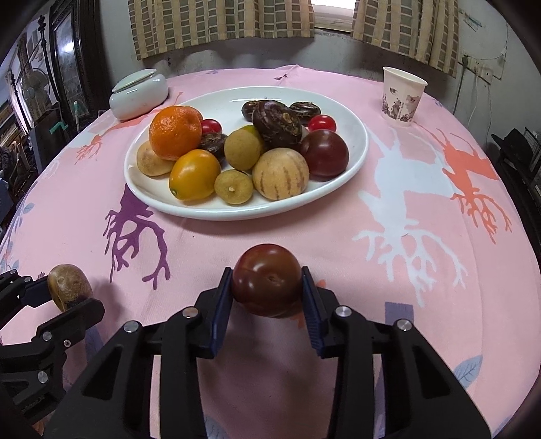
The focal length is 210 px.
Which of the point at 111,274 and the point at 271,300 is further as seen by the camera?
the point at 111,274

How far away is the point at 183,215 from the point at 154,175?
0.282 feet

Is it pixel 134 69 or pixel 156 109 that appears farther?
pixel 134 69

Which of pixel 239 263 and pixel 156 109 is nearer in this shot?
pixel 239 263

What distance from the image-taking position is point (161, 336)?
66mm

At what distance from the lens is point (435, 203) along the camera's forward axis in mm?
154

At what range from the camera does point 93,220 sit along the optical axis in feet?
0.544

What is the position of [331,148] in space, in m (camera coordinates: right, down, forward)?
(0.047, -0.054, 0.143)

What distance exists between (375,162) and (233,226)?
0.159 m

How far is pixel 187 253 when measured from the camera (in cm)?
14.2

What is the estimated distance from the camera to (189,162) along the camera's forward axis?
0.140 metres

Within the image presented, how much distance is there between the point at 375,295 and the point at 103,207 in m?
0.262

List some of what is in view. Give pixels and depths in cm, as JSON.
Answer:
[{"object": "dark tomato", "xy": [266, 284], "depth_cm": 9.7}]

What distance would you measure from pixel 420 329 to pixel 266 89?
0.334m

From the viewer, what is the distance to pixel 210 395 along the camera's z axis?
0.085 m

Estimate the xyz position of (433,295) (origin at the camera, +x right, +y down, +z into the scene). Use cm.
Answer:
(12.0, 5.4, 10.8)

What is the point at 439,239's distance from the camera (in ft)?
0.434

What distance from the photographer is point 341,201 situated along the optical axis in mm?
167
